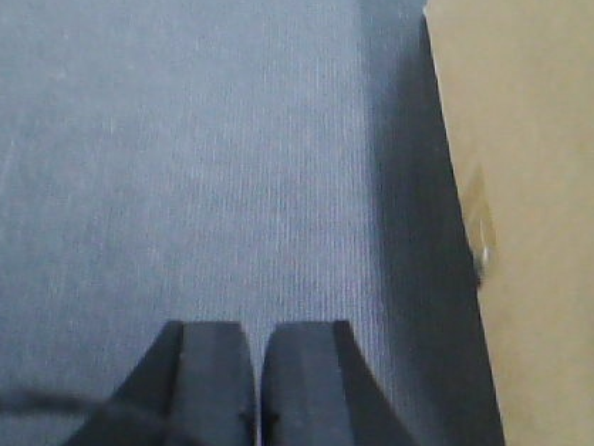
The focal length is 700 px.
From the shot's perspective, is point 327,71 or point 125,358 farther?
point 327,71

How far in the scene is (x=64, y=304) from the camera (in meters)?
0.326

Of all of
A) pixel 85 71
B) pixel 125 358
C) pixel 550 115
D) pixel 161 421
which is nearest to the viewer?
pixel 161 421

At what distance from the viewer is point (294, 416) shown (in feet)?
0.280

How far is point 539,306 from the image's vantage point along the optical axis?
0.276 meters

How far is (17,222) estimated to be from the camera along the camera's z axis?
1.120 ft

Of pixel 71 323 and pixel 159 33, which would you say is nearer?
pixel 71 323

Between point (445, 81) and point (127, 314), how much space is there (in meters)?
0.211

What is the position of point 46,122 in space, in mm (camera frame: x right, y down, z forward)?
(-134, -53, 368)

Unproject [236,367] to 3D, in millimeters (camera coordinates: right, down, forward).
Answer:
(-8, 19, 96)

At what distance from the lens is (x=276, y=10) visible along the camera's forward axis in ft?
1.378

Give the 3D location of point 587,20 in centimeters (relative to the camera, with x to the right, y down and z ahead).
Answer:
(9.1, -6.4, 22.6)

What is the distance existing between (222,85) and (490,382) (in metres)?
0.205

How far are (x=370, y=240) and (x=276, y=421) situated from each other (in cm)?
27.7

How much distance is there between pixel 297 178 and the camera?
0.370 meters

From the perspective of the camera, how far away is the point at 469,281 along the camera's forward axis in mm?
354

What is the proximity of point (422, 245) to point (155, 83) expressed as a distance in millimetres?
169

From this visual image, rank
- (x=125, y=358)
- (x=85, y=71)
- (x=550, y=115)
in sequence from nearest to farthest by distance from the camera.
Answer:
1. (x=550, y=115)
2. (x=125, y=358)
3. (x=85, y=71)

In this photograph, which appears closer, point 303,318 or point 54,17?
point 303,318

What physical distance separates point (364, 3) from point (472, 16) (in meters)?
0.106

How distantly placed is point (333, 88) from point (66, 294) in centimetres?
18.3

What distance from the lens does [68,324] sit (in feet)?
1.059

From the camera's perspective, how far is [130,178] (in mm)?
359
